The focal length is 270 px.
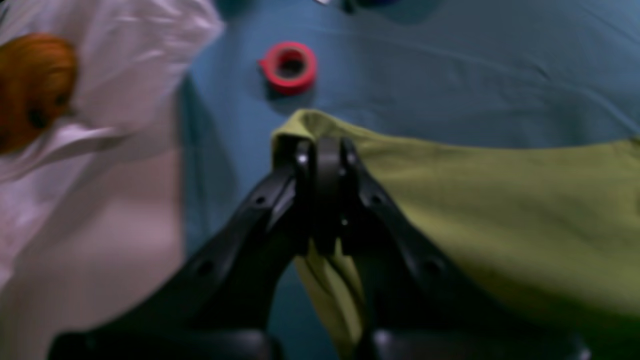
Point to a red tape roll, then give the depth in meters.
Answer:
(289,67), 0.260 meters

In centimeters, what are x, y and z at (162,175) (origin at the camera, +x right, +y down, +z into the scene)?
(-14.3, -0.6, 23.7)

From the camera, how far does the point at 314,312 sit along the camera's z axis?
204 millimetres

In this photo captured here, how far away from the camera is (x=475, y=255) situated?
0.187m

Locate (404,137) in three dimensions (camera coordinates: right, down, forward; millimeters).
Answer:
(71, -41, 243)

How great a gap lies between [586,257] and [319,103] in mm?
236

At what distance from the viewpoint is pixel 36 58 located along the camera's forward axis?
19.5 centimetres

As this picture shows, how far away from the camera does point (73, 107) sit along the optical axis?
21.2 cm

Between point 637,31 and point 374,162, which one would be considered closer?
point 374,162

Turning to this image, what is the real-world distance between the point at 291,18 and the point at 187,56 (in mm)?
135

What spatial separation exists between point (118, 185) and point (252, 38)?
0.616 feet

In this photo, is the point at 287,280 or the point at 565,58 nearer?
the point at 287,280

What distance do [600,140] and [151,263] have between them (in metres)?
0.395

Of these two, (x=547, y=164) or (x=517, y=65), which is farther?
(x=517, y=65)

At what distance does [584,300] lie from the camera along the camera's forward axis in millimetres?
177

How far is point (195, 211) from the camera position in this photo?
0.227 metres

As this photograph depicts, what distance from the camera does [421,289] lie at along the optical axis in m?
0.057

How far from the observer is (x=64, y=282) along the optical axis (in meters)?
0.215
